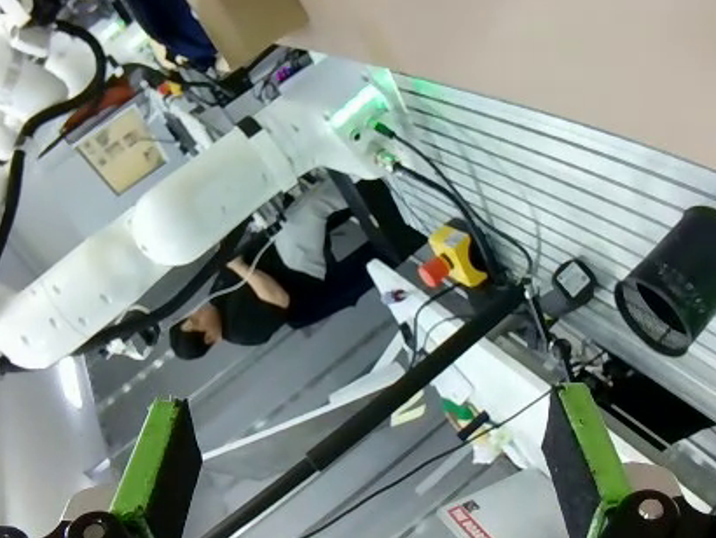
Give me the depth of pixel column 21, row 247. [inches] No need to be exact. 166 inches from the camera.
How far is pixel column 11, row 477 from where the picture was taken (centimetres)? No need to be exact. About 267 centimetres.
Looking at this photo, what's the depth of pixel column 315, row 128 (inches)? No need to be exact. 33 inches or so.
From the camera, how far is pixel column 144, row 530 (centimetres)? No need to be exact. Close to 10 centimetres.
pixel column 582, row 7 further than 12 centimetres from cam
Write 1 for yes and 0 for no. 1
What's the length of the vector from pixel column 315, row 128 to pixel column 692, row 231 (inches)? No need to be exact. Close to 21 inches.
